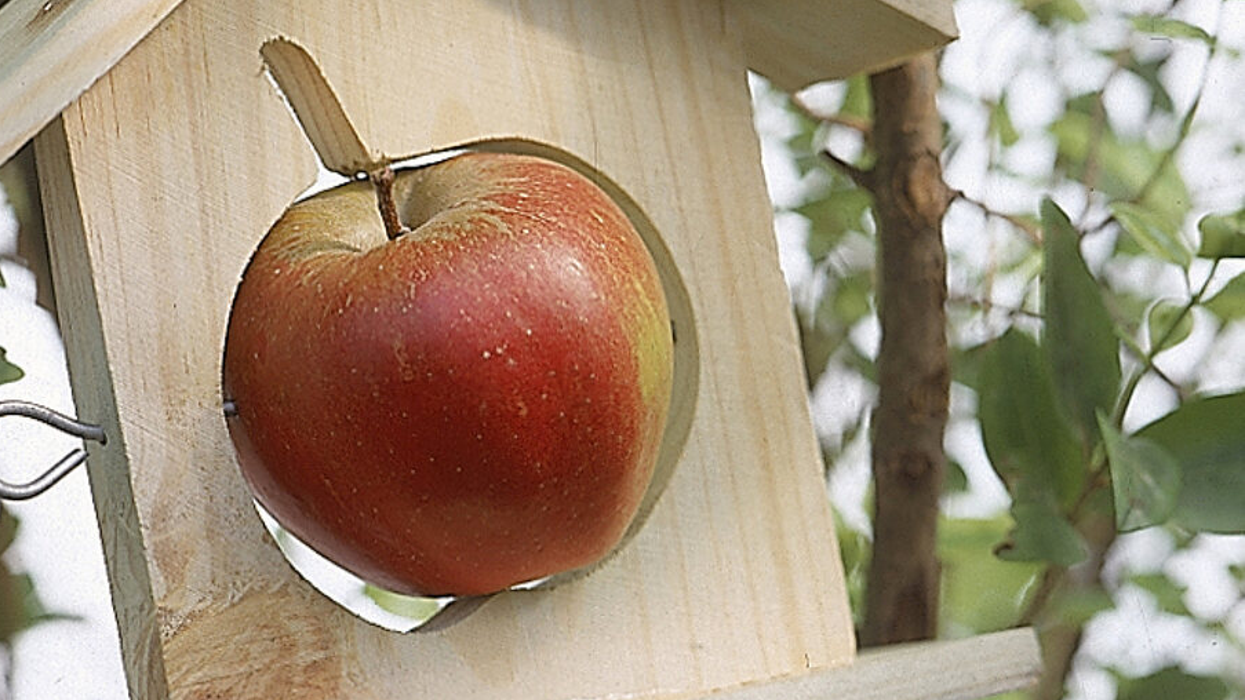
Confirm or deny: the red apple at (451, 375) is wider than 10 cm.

no

